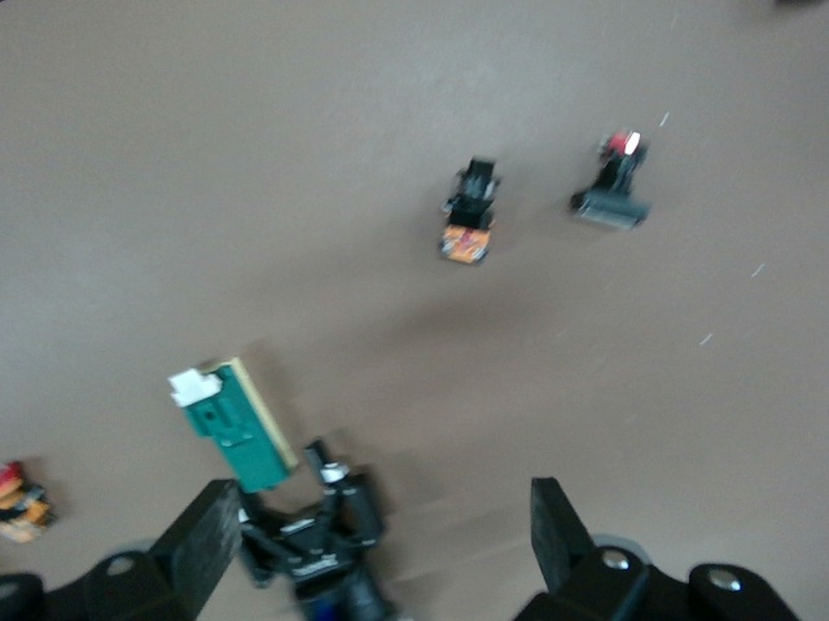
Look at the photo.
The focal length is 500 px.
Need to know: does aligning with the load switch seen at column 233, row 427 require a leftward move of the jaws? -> Yes
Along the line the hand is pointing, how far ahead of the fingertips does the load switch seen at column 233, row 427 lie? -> About 26.8cm
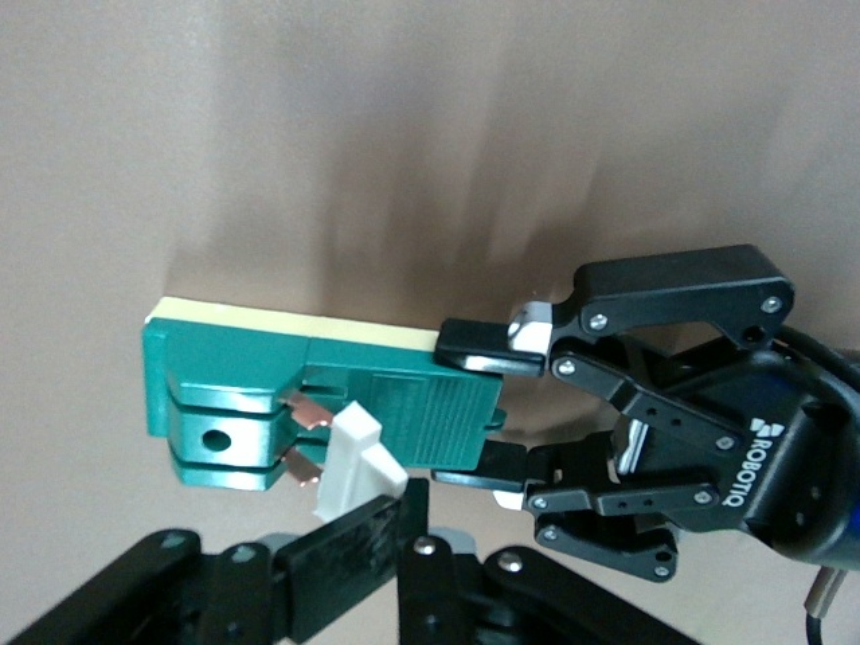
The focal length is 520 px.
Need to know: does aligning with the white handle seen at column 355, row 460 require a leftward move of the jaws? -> Yes
